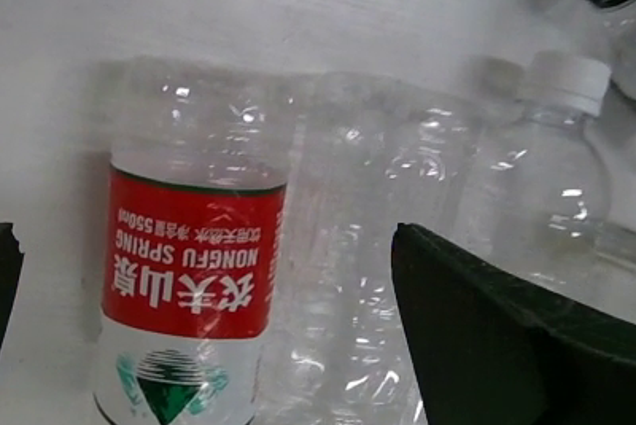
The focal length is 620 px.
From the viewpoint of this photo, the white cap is 245 mm away.
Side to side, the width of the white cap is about 21 mm.
